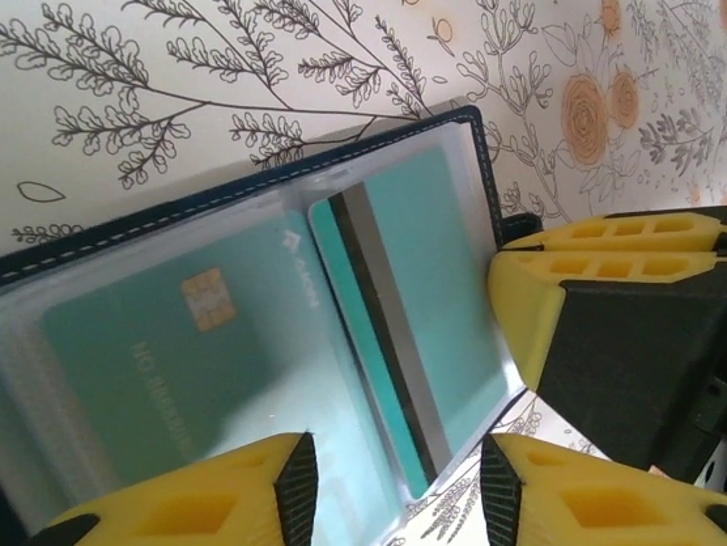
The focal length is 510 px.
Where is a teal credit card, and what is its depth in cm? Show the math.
Pixel: (211, 352)
Edge pixels: (117, 473), (358, 375)
Size in the image = √((358 − 117)² + (473 − 375)²) = 260 px
True size ≈ 5.6 cm
Distance from the camera = focal length × true size ÷ size in the image = 510 × 5.6 ÷ 260 = 11.0 cm
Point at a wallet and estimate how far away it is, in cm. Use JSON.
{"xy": [304, 295], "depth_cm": 12.0}
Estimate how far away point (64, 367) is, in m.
0.090
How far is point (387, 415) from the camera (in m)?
0.136
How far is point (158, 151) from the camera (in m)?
0.104
